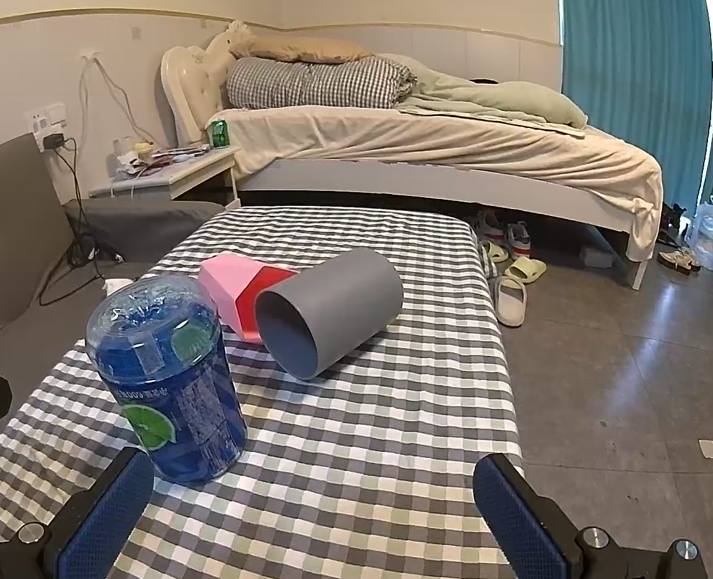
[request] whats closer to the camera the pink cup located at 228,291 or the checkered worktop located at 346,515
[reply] The checkered worktop
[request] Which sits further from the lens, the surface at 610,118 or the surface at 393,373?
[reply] The surface at 610,118
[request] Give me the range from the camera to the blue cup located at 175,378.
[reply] 15.7 cm
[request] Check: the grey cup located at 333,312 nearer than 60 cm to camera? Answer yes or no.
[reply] Yes
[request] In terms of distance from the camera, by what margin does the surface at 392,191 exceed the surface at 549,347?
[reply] 36.6 cm
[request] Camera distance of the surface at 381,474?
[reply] 20.5 cm
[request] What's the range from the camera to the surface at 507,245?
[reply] 160.3 cm
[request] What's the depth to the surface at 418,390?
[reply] 26.6 cm
